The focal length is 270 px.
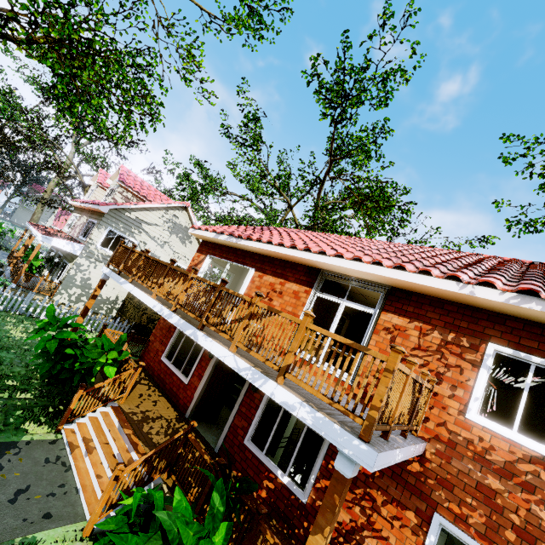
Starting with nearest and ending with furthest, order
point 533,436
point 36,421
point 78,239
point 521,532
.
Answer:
point 521,532
point 36,421
point 533,436
point 78,239

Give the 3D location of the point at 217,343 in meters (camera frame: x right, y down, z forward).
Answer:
(-0.96, 1.24, 4.76)

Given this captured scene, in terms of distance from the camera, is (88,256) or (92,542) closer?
(92,542)

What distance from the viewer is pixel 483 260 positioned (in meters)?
7.62

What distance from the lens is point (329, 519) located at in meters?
2.89

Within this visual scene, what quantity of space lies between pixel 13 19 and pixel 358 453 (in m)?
10.5

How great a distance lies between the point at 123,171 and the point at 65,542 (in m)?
18.0

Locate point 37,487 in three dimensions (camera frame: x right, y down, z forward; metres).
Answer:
(-4.31, 3.93, 4.98)

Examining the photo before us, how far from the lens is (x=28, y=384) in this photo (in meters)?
7.69

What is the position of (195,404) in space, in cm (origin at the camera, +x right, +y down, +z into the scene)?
(-240, 413, 850)

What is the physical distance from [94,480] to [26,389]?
12.9ft

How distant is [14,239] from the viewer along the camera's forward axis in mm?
35781

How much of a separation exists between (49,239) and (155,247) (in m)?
5.70

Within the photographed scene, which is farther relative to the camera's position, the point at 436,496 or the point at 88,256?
the point at 88,256

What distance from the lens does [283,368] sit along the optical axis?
3.87 metres

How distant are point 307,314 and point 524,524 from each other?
4.35 metres

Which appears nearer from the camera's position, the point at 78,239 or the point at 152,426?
the point at 152,426

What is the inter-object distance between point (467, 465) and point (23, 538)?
23.2 ft

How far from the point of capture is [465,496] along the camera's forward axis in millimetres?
4379

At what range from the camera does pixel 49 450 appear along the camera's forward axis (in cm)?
589

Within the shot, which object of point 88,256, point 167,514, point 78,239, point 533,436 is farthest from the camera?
point 78,239

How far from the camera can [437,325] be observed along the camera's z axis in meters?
5.59

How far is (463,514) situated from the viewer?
14.1 ft
